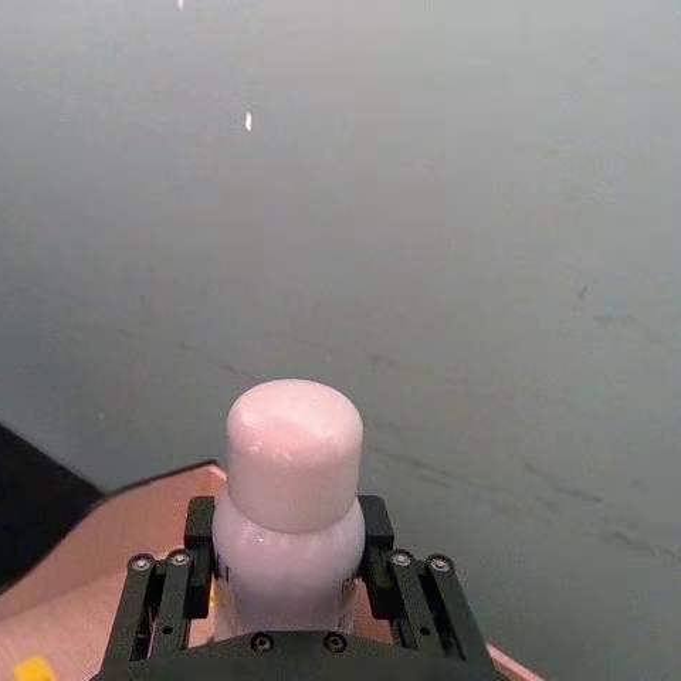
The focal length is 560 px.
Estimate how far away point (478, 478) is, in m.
0.34
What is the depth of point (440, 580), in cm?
13.1
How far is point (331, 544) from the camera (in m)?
0.13
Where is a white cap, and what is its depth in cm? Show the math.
Location: (294, 432)
Edge pixels: (227, 456), (359, 456)
Apparent size = 359 - 227 = 132 px
Physical size ≈ 3.1 cm
Distance = focal length * physical size / apparent size = 560 * 3.1 / 132 = 13.2 cm
